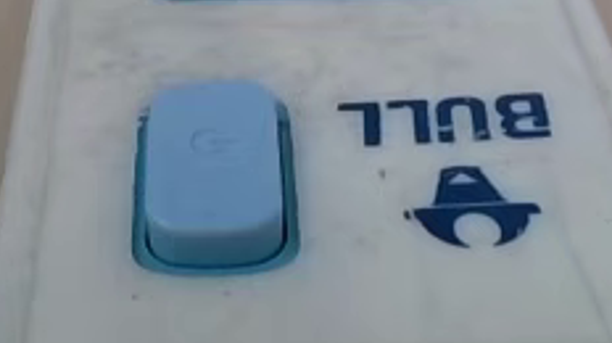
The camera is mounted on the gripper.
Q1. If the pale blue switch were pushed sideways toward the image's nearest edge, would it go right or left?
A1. Left.

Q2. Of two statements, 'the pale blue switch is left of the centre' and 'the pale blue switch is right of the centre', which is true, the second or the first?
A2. The first.

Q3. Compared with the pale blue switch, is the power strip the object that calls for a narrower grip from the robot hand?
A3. No.

